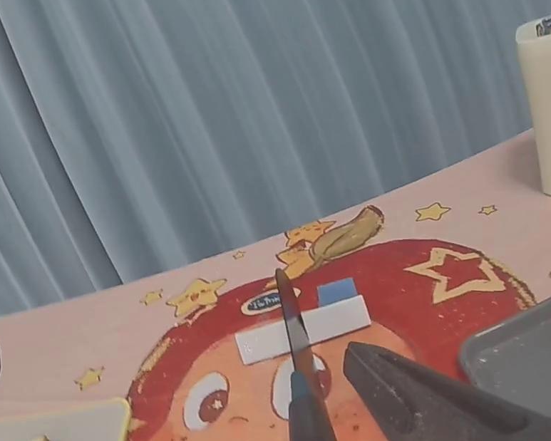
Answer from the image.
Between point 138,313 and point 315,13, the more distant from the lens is point 315,13.
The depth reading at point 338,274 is 41cm.
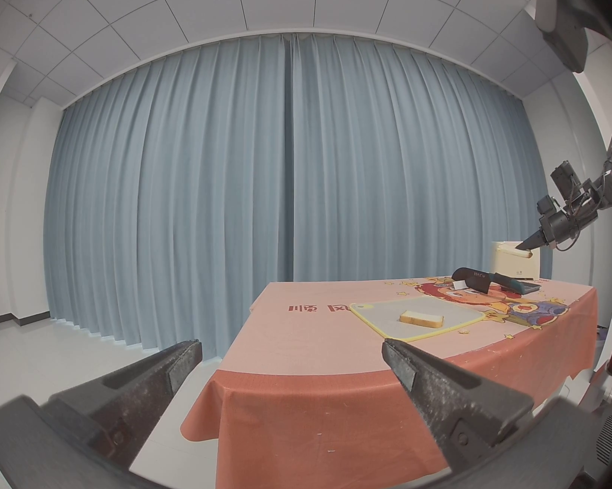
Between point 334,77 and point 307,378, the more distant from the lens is point 334,77.
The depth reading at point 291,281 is 127cm.
